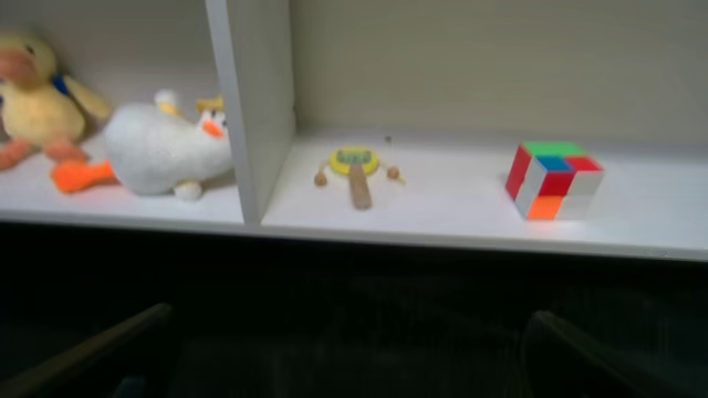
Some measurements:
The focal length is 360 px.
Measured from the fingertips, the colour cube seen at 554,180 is 24.9 cm away.
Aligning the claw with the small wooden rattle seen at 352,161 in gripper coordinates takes 0.5 cm to the left and 6.4 cm down.
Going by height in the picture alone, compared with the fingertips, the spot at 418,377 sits lower.
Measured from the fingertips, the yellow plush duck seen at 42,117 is 41.2 cm away.
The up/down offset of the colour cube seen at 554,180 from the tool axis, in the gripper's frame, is 4.6 cm down.
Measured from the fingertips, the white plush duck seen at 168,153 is 25.1 cm away.
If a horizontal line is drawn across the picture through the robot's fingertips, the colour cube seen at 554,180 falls above it.
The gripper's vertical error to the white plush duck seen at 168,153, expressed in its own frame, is 2.9 cm down.
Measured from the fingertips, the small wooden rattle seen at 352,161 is 27.6 cm away.
